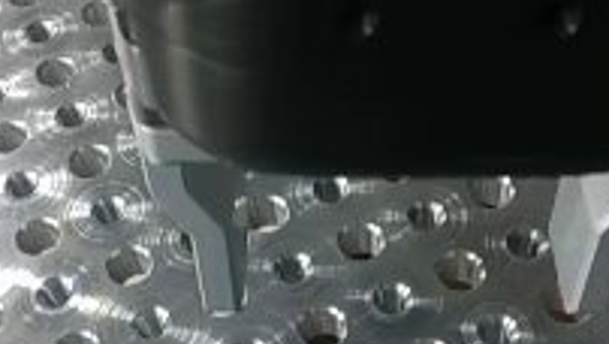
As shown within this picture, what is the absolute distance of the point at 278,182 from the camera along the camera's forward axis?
0.186 metres

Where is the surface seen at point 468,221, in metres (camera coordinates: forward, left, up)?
(0.177, -0.032, -0.010)

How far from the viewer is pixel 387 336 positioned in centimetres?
16.3

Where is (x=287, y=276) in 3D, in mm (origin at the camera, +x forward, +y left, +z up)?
(175, 3, -20)

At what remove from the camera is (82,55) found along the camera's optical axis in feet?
0.701

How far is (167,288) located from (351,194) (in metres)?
0.041

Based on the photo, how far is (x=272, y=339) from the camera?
0.539 ft

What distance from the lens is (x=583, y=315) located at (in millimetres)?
163

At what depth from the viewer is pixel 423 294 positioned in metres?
0.168

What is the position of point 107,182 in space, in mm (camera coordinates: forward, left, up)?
(190, 41, -2)

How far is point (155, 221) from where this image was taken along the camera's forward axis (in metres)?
0.183

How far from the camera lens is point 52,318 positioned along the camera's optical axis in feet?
0.561

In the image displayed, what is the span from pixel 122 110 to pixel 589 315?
0.107 metres

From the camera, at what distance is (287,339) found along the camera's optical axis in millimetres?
164

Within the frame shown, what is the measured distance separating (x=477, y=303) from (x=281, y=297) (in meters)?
0.036
